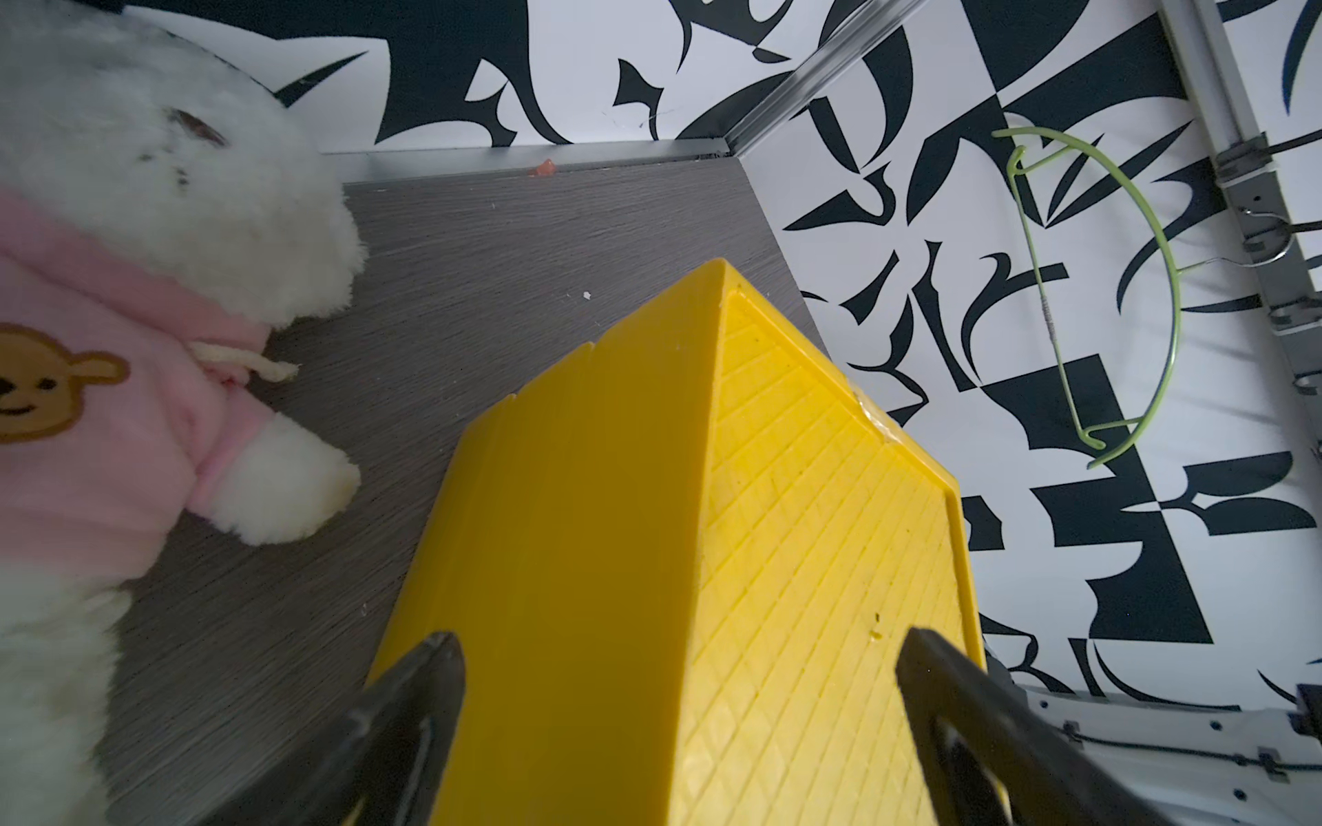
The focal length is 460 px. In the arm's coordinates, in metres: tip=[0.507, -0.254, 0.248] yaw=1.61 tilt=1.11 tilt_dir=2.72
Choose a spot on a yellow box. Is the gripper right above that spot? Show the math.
Yellow box: at (690, 546)
Going straight down, the gripper lands at: (541, 653)
Gap right in the picture ≈ 0.012 m
Gap up in the picture ≈ 0.024 m
Picture right, in the arm's axes = (cos(yaw), sin(yaw)) = (cos(1.61), sin(1.61)) = (-0.039, 0.999)
Picture up, in the arm's axes = (-sin(yaw), cos(yaw)) = (-0.999, -0.039)
Move = gap right · picture right + gap up · picture up = 0.012 · (-0.039, 0.999) + 0.024 · (-0.999, -0.039) = (-0.024, 0.011) m
New position = tip + move = (0.507, -0.254) + (-0.024, 0.011) = (0.483, -0.243) m
Length of the move = √((-0.024)² + 0.011²) = 0.026 m
Lined up (within 0.02 m)? 0.026 ≥ 0.02, so no
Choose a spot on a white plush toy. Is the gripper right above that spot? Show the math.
White plush toy: at (181, 236)
Going straight down, the gripper lands at: (541, 653)
Gap right in the picture ≈ -0.118 m
Gap up in the picture ≈ 0.119 m
Picture right, in the arm's axes = (cos(yaw), sin(yaw)) = (cos(1.61), sin(1.61)) = (-0.039, 0.999)
Picture up, in the arm's axes = (-sin(yaw), cos(yaw)) = (-0.999, -0.039)
Move = gap right · picture right + gap up · picture up = -0.118 · (-0.039, 0.999) + 0.119 · (-0.999, -0.039) = (-0.114, -0.123) m
New position = tip + move = (0.507, -0.254) + (-0.114, -0.123) = (0.393, -0.377) m
Length of the move = √((-0.114)² + (-0.123)²) = 0.168 m
Lined up (within 0.02 m)? 0.168 ≥ 0.02, so no
